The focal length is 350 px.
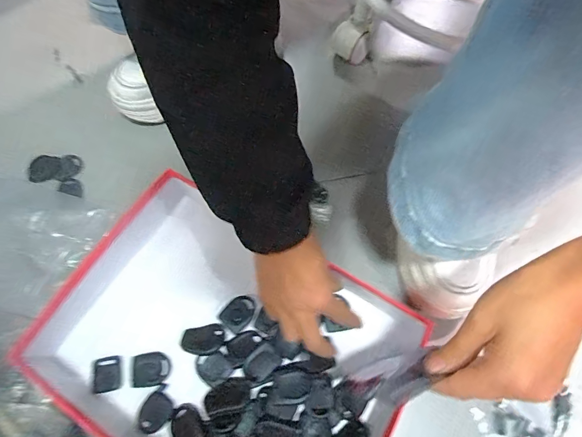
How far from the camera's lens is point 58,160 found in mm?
461

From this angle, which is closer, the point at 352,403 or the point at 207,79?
the point at 207,79

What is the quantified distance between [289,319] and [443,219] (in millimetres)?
160

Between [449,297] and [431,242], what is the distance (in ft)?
0.336

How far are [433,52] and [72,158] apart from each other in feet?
1.682

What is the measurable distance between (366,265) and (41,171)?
43.1cm

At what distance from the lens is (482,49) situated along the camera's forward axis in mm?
219

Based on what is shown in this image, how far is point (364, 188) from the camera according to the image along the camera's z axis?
0.451 m

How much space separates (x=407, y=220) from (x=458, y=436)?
24.5 centimetres

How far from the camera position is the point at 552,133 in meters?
0.171

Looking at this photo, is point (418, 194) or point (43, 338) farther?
point (43, 338)

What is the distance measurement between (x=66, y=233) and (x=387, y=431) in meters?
0.413

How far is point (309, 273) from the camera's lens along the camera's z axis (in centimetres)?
30.7

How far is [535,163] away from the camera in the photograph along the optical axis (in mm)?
184

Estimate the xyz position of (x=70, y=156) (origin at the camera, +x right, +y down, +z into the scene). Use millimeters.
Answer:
(-288, -81, 463)

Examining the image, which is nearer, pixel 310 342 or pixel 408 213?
pixel 408 213

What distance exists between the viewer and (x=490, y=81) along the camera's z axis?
0.208 m

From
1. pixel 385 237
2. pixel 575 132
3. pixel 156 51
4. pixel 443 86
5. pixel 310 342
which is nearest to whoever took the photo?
pixel 575 132

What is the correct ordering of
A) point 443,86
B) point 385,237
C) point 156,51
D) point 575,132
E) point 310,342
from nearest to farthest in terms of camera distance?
point 575,132
point 156,51
point 443,86
point 310,342
point 385,237

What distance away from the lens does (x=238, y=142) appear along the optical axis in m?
0.274

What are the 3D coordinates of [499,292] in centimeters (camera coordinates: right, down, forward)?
(13.6, 4.8, 23.1)

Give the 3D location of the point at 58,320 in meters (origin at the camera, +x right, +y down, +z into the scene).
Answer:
(-0.243, 0.106, 0.371)

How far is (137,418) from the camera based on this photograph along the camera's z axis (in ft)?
1.152
